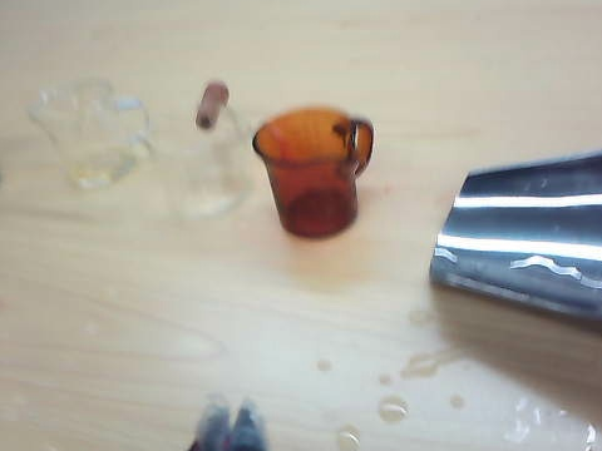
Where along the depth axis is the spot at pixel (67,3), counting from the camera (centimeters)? It's 76.8 centimeters away.
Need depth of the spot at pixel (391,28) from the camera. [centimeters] Somewhere near 54.2 centimeters.
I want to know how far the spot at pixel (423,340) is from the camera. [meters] Its depth is about 0.277 meters.
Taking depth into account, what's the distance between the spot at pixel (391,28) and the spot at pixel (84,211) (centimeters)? Approximately 33.2 centimeters.
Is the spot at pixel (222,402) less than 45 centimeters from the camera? Yep.
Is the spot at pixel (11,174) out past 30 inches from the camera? Nope.
